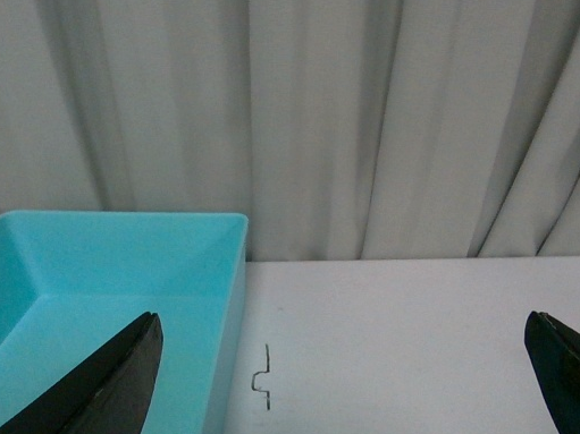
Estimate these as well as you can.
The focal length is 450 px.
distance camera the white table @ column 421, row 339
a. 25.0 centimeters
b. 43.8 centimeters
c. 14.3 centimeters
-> b. 43.8 centimeters
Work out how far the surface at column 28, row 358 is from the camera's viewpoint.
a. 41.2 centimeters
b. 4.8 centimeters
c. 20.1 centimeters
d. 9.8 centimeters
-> a. 41.2 centimeters
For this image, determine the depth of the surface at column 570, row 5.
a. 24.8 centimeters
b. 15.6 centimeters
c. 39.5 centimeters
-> c. 39.5 centimeters
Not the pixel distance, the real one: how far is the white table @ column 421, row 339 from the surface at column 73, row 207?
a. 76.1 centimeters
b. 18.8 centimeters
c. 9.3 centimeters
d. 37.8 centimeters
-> d. 37.8 centimeters
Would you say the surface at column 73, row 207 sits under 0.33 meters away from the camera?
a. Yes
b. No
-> b. No
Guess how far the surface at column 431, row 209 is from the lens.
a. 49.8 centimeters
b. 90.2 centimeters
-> a. 49.8 centimeters
